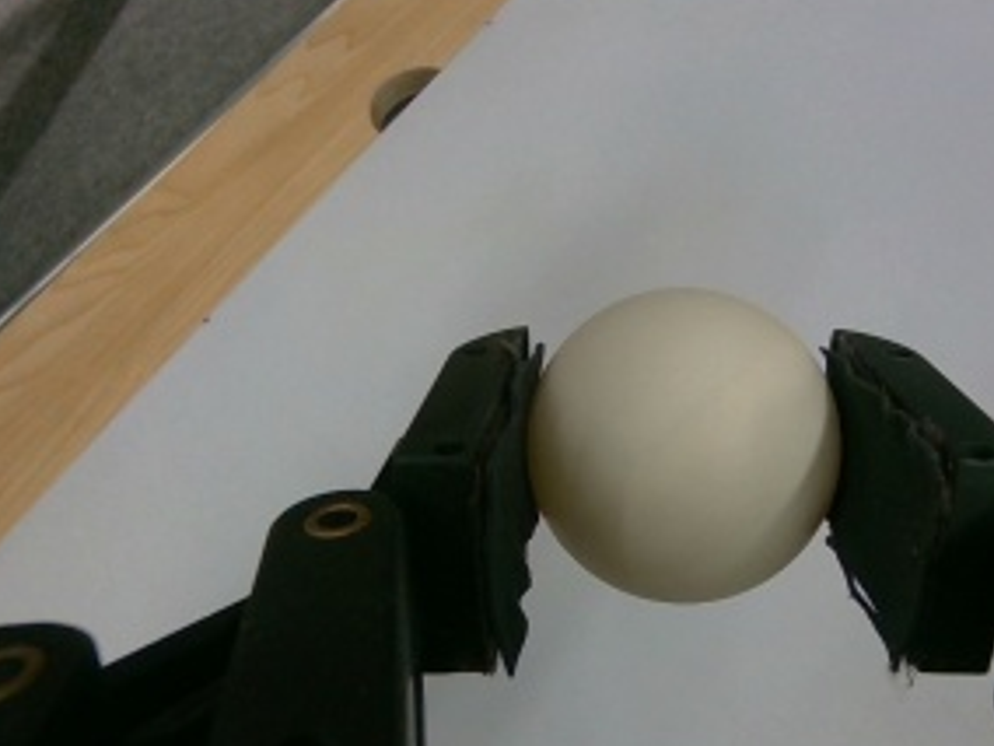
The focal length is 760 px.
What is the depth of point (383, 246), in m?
0.34
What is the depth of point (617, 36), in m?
0.38
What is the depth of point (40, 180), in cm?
117.6
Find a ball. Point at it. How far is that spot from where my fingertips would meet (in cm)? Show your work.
Where the fingertips would meet: at (674, 419), depth ≈ 11.4 cm
Ball: at (684, 432), depth ≈ 8.7 cm
Forward = object depth − fingertip depth = 8.7 − 11.4 = -2.7 cm
Right of the fingertips ≈ -0.1 cm
Down from the fingertips ≈ 0.0 cm
Distance = √(forward² + right² + down²) = √((-2.7)² + (-0.1)² + 0.0²) = 2.7 cm
